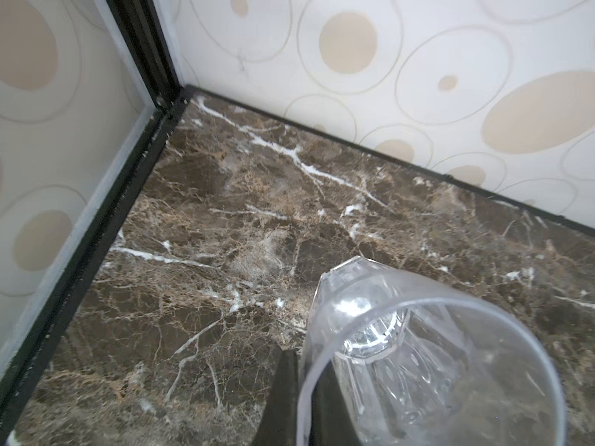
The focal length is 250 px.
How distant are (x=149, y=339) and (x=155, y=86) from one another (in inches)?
11.03

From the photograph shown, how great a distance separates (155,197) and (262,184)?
0.112m

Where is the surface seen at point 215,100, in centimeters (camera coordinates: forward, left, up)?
(31.7, 10.3, 14.4)

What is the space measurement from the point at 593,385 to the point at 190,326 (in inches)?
17.57

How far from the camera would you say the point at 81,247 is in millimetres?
281

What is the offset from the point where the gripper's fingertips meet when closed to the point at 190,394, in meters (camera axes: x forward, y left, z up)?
(0.123, 0.093, -0.087)

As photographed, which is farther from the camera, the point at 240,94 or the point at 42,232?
the point at 240,94

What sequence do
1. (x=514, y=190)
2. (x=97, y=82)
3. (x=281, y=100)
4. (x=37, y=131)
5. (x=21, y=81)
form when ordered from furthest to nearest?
(x=514, y=190) > (x=281, y=100) > (x=97, y=82) > (x=37, y=131) > (x=21, y=81)

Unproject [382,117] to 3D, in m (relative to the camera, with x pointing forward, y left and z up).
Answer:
(0.313, -0.107, 0.125)

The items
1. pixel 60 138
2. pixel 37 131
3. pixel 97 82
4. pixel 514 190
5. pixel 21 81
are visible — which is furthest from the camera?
pixel 514 190

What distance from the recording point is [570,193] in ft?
1.121

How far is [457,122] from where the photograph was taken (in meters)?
0.295

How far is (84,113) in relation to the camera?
25.6cm

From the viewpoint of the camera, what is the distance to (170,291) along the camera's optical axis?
24.0 cm

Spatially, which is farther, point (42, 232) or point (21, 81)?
point (42, 232)

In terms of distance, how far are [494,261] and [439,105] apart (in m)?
0.192

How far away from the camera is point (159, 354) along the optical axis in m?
0.223

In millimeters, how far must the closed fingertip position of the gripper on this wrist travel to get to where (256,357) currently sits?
159

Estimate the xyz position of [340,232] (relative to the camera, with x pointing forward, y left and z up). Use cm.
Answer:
(28.7, -5.0, -1.0)

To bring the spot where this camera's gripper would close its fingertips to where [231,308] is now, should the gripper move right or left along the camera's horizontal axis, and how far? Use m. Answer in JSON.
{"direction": "left", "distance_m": 0.065}

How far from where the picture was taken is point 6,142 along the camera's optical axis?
0.197m

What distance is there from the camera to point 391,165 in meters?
0.330

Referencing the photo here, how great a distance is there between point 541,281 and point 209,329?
39.9 centimetres

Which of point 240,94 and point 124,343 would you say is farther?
point 240,94

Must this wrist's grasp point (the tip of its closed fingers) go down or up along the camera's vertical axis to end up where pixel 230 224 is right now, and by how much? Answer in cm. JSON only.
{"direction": "up", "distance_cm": 5.0}

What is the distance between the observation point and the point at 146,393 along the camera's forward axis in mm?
213

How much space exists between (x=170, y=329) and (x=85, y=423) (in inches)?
3.24
